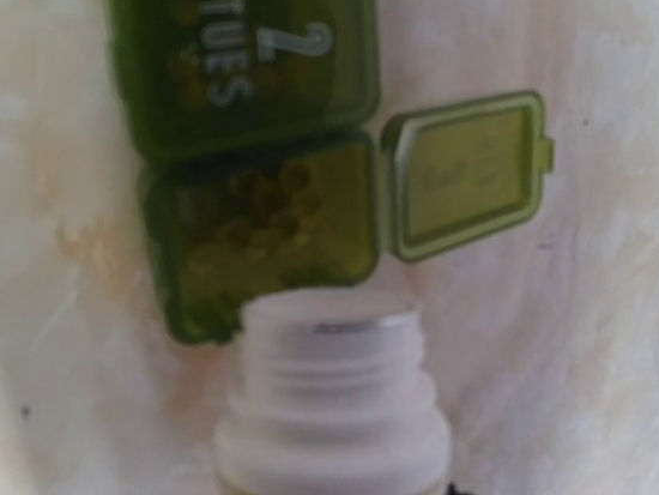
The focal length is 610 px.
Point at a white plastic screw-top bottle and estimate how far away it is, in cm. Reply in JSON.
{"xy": [334, 414], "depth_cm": 6.9}
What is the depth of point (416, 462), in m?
0.071
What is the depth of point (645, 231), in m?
0.197
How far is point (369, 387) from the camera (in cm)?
7.1
